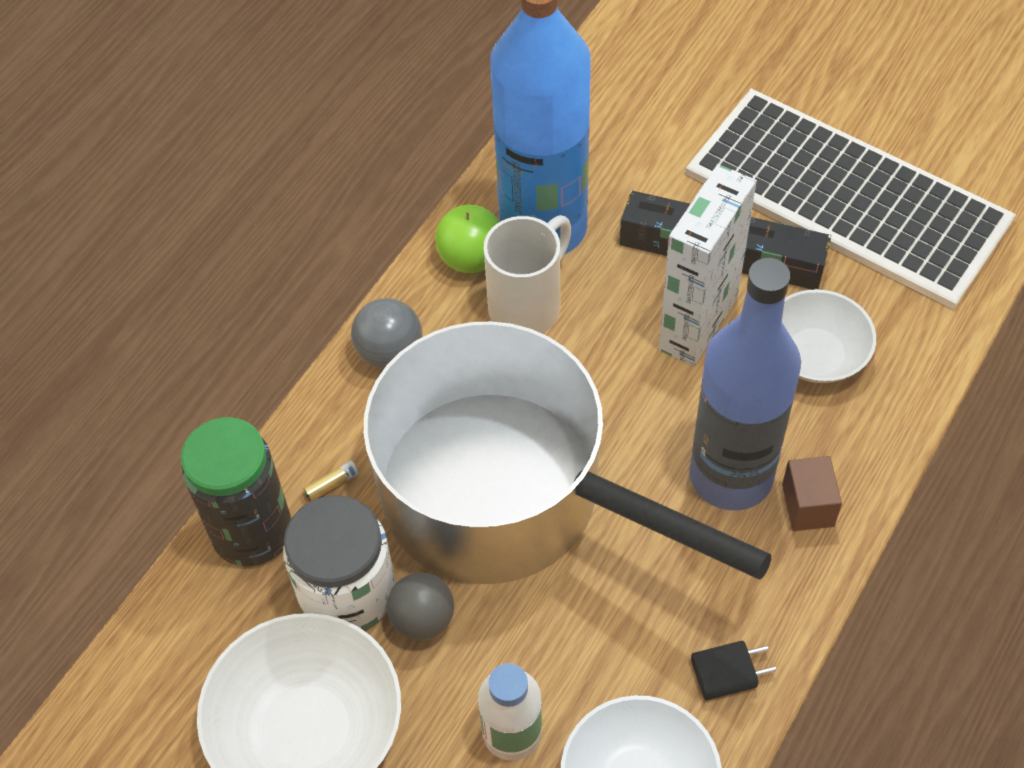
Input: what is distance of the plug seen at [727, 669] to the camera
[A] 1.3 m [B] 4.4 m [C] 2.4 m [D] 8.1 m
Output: A
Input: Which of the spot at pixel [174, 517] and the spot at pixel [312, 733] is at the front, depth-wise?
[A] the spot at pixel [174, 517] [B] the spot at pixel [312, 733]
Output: B
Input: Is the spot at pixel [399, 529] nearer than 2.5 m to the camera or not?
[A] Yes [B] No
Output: A
